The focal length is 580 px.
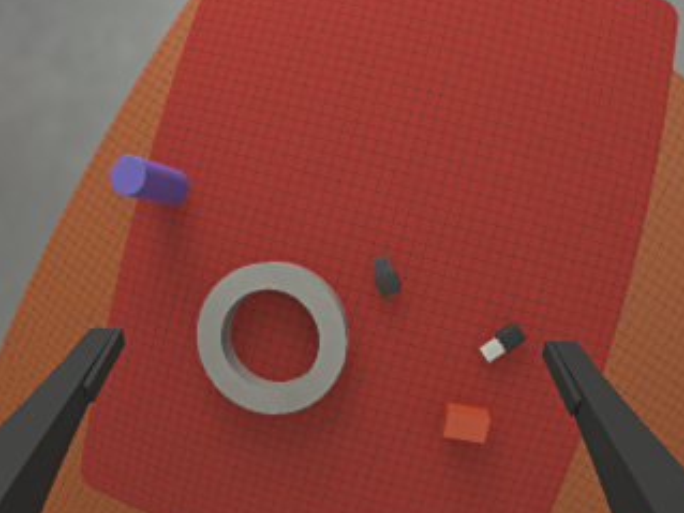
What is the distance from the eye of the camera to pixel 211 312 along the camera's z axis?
1.402 ft

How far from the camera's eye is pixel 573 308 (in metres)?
0.42

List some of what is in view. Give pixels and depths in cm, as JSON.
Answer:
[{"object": "block", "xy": [466, 423], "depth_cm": 40.6}, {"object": "USB stick", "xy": [387, 277], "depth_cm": 42.5}, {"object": "cylinder", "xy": [149, 181], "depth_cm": 37.9}, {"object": "plug", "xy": [504, 342], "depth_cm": 41.4}]

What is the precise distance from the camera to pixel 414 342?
43.4cm

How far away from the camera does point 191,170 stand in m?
0.45

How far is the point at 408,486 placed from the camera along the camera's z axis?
43.6 centimetres

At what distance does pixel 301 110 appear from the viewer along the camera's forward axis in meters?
0.44
